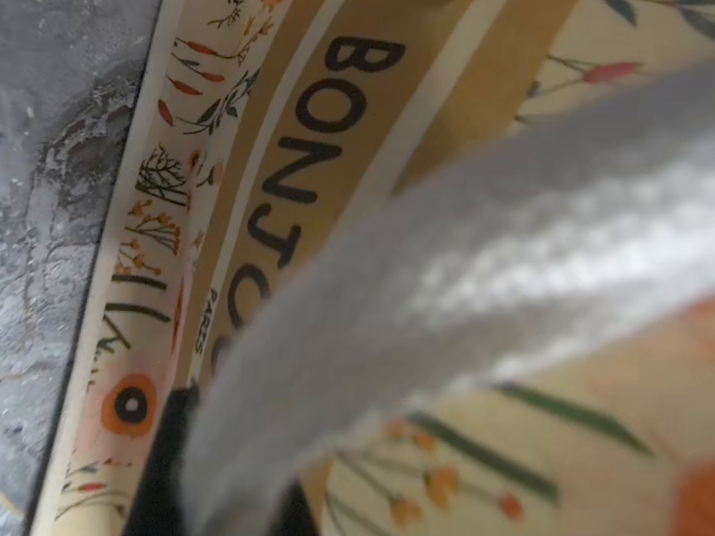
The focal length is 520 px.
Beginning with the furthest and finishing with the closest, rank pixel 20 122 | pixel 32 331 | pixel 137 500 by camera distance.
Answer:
pixel 32 331 > pixel 20 122 > pixel 137 500

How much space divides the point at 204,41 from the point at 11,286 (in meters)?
0.14

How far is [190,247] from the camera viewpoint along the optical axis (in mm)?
235

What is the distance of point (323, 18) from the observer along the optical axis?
0.669 ft

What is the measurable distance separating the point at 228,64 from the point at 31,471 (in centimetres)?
19.7

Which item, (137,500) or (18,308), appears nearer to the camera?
(137,500)

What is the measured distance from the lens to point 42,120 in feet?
0.59

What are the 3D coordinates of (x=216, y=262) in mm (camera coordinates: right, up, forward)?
(-56, 2, 198)

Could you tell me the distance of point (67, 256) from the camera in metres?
0.20

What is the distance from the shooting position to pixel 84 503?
8.99 inches

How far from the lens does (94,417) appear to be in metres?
0.22

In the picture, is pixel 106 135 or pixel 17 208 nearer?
pixel 17 208

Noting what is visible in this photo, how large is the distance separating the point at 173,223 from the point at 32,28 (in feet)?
0.34

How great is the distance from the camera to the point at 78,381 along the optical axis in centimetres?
21.3

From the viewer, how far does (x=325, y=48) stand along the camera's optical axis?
0.645ft

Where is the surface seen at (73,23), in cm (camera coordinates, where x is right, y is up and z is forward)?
(-11.5, 9.3, 18.1)

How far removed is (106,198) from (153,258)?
3.6cm

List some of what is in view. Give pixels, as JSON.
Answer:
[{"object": "tan lettered band", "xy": [426, 8]}]
